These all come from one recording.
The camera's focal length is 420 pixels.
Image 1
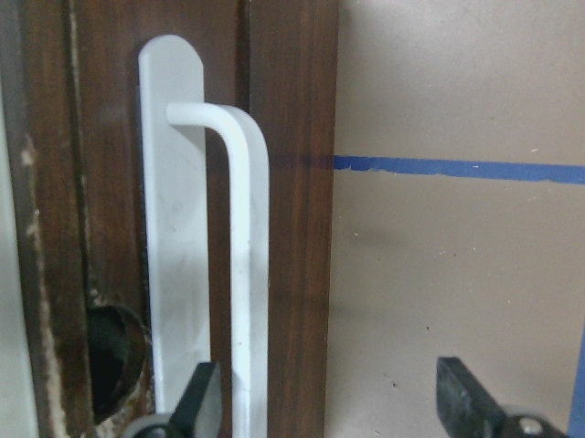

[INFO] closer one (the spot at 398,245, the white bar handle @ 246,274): the white bar handle @ 246,274
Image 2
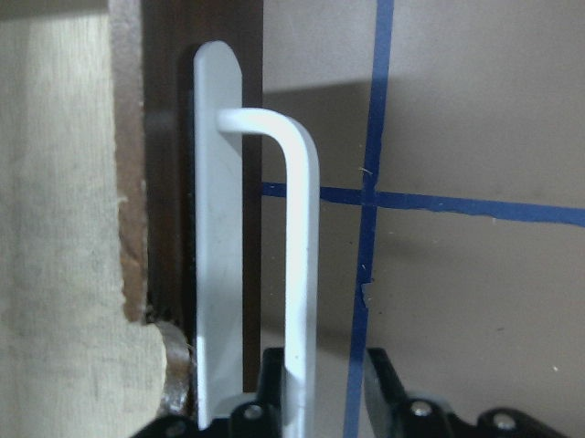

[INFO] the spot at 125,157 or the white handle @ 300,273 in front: the spot at 125,157
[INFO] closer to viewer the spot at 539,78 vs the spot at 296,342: the spot at 296,342
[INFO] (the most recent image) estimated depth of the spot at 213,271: 14 cm
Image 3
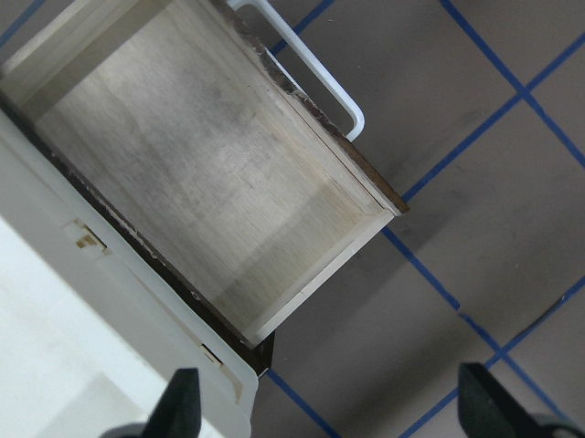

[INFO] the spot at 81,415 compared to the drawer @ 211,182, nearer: the spot at 81,415
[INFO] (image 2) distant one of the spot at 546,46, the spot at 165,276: the spot at 546,46
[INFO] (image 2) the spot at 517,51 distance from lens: 23 cm
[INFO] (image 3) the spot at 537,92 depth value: 52 cm
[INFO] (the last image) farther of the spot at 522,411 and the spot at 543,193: the spot at 543,193
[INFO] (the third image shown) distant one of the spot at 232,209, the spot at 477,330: the spot at 477,330
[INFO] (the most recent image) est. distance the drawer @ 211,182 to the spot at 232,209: 3 cm
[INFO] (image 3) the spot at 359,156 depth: 36 cm
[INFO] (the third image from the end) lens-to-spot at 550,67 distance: 23 cm
